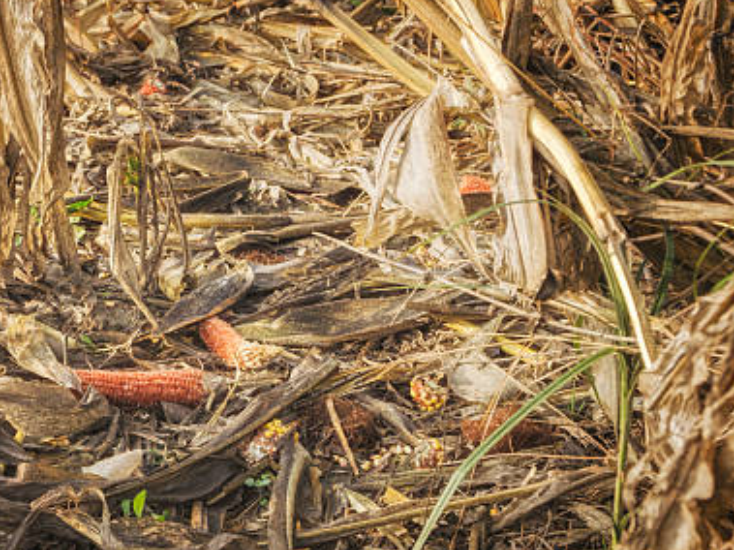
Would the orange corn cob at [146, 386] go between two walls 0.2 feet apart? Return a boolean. true
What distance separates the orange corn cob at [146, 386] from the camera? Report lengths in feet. I'd say 5.1 feet.
